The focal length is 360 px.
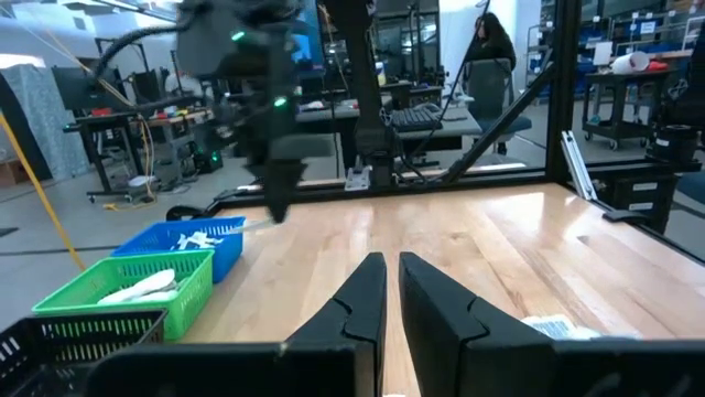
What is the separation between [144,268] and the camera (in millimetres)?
453

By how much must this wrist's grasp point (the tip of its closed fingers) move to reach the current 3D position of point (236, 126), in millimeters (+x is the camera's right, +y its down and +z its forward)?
(-129, -94, 245)

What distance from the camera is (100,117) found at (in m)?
4.013

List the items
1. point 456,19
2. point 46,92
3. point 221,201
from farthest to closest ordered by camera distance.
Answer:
point 46,92
point 456,19
point 221,201

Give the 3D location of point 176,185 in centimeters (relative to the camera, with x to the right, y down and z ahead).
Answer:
(-224.0, -20.4, 444.9)

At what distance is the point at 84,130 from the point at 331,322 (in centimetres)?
512.4

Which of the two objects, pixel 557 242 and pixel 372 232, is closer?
pixel 557 242

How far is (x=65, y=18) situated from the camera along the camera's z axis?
4.062 m

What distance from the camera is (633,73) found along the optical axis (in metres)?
3.235

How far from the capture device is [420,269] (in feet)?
0.295

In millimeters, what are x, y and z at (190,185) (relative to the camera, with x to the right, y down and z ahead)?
(-2057, -203, 4416)

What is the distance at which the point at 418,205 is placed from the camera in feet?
2.271

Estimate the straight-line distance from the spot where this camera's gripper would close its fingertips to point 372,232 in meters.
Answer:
0.485

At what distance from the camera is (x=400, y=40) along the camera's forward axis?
375.1 centimetres

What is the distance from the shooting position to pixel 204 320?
40.5 centimetres

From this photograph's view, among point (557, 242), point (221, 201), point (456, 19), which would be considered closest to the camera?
point (557, 242)

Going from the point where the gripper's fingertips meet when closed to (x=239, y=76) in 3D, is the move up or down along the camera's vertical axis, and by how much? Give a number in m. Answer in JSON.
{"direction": "up", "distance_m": 0.141}

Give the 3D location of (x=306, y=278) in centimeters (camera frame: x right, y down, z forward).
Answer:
(-6.5, 10.1, 47.2)

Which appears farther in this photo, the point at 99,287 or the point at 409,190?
the point at 409,190

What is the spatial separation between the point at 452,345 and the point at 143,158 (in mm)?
5198

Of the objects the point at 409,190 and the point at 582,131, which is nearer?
the point at 409,190

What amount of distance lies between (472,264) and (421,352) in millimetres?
409

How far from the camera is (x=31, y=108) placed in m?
4.090

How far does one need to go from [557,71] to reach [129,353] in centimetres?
79.7

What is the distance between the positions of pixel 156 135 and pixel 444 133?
172.96 inches

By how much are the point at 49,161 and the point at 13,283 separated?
2.592 metres

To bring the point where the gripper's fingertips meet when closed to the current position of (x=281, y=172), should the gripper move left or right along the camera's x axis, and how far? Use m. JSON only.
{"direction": "left", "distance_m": 0.089}
